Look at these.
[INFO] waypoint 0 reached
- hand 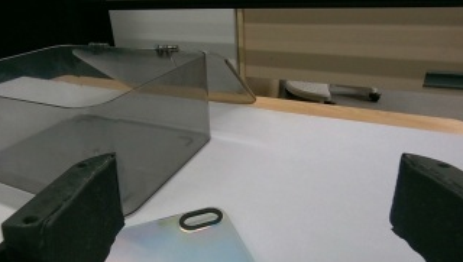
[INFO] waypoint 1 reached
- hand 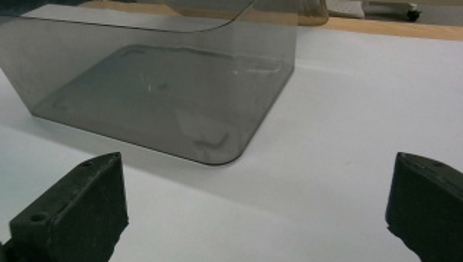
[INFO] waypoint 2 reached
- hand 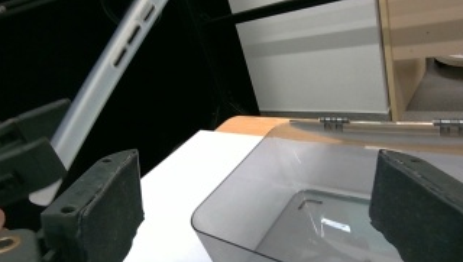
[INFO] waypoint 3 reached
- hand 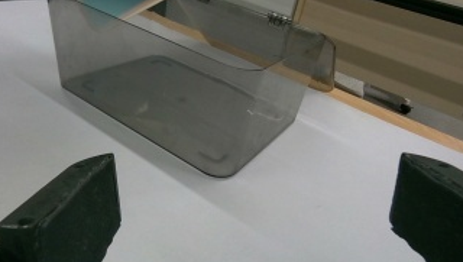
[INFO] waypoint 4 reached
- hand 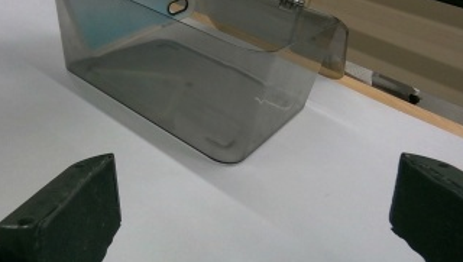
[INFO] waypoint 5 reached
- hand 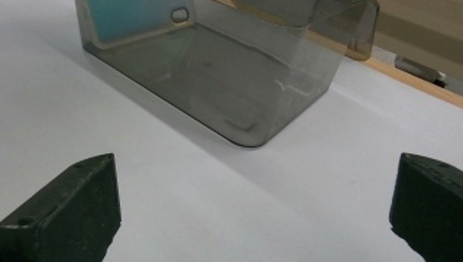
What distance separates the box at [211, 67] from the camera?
22.4 centimeters
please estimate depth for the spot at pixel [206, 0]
20.2 centimeters
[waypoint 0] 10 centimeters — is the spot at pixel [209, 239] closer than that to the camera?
Nope
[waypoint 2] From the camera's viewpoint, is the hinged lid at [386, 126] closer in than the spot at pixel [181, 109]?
Yep
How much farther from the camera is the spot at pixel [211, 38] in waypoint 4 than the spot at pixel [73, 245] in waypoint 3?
13.8 centimeters
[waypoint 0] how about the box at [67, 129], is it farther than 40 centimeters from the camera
Nope
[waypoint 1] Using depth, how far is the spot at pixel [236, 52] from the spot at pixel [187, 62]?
2.8 centimeters
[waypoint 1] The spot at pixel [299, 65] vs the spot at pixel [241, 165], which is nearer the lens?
The spot at pixel [241, 165]
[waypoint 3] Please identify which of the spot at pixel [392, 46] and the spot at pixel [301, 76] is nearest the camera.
The spot at pixel [301, 76]
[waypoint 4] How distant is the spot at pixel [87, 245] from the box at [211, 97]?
16.4 centimeters
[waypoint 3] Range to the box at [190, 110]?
24.0 centimeters
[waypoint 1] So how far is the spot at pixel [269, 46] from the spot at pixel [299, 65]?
10.4 centimeters
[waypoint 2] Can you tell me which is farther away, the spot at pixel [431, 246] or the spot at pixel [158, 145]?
The spot at pixel [158, 145]
